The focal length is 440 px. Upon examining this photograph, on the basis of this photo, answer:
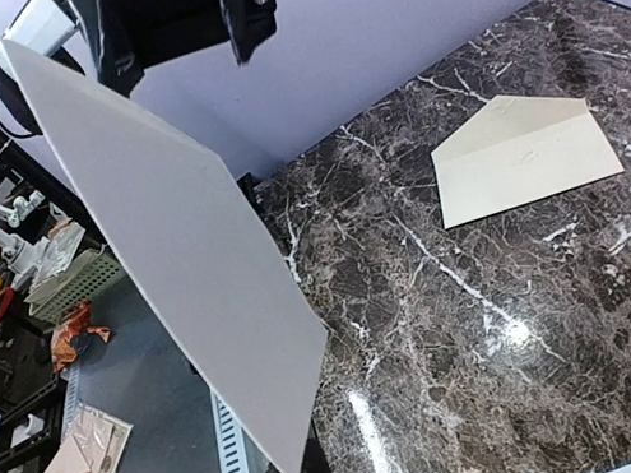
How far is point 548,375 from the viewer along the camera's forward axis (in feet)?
1.072

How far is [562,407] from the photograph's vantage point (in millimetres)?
304

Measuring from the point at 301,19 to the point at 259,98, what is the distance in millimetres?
152

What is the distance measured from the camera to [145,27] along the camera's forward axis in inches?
7.54

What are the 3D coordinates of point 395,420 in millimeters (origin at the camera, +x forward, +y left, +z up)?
(381, -76, -172)

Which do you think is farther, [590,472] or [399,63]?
[399,63]

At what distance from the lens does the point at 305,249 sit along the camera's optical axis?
1.964 ft

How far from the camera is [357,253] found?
21.19 inches

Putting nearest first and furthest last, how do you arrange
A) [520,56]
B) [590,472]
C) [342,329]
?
[590,472] → [342,329] → [520,56]

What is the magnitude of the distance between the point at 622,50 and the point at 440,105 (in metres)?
0.297

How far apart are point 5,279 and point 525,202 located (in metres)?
2.957

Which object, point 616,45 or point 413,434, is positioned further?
point 616,45

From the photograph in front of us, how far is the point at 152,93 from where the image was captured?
652 mm

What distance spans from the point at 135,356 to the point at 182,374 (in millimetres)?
137

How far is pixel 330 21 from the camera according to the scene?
659mm

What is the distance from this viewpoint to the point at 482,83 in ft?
1.982

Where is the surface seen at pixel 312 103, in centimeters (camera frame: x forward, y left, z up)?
(74.1, 0.3, 23.1)

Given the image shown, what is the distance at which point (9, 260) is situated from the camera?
1135 mm

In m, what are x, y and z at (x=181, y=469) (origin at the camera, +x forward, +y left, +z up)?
(0.468, 0.162, -0.287)

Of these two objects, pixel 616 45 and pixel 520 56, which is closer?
pixel 616 45

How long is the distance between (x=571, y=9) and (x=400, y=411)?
2.254 ft

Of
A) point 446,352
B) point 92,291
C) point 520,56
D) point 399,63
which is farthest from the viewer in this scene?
point 92,291

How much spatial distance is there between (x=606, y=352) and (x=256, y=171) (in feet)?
2.106
